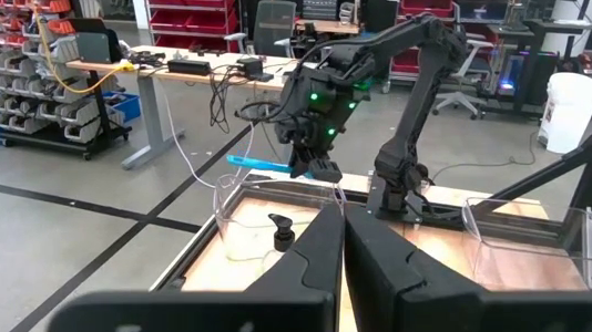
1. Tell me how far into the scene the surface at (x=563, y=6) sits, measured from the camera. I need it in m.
Around 3.404 m
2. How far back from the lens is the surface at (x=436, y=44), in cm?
Around 67.0 cm
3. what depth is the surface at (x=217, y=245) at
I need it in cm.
Around 74.4 cm
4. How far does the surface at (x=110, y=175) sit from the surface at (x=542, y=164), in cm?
Around 340.2 cm
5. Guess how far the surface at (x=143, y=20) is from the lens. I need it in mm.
Around 5320 mm
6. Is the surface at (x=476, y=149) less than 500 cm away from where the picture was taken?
Yes
